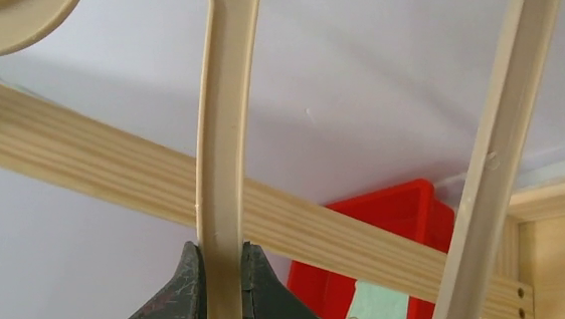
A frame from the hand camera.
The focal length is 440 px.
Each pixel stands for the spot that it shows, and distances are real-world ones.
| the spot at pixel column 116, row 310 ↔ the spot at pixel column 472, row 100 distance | 554 mm |
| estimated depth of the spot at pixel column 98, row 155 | 270 mm |
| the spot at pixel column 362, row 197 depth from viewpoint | 708 mm |
